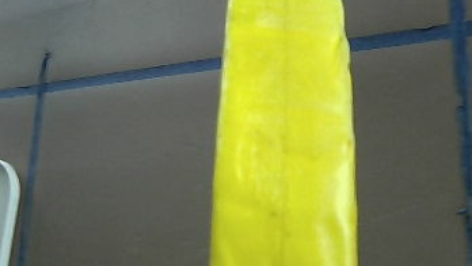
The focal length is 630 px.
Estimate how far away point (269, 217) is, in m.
0.119
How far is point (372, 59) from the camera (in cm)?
42.3
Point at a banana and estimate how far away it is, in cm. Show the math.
Pixel: (285, 265)
Endpoints: (218, 149), (353, 151)
Span in the image = √((353 − 218)² + (151 − 149)²) = 135 px
Physical span ≈ 2.7 cm
Depth = focal length × physical span / span in the image = 630 × 2.7 / 135 = 12.6 cm
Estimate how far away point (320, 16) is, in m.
0.132
